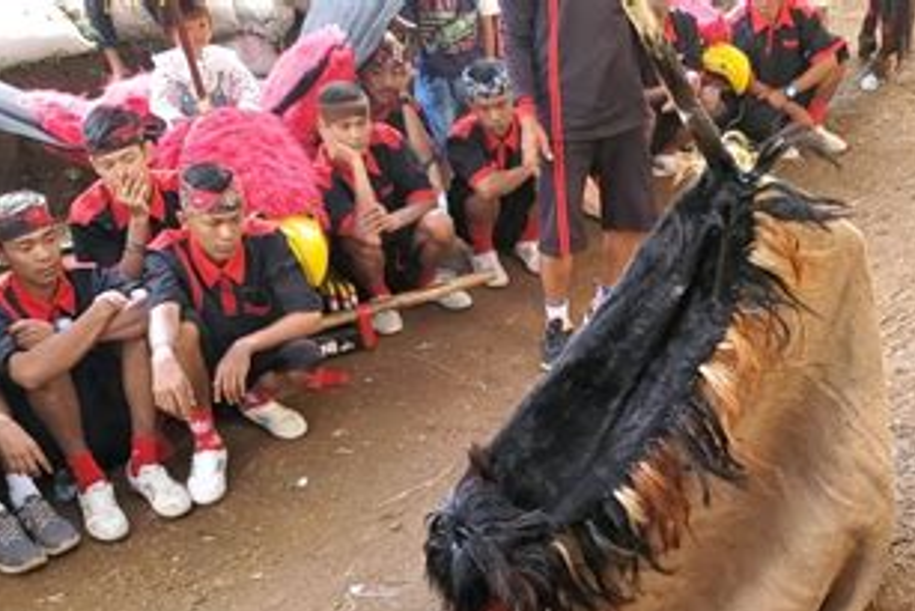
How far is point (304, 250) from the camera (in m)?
4.289
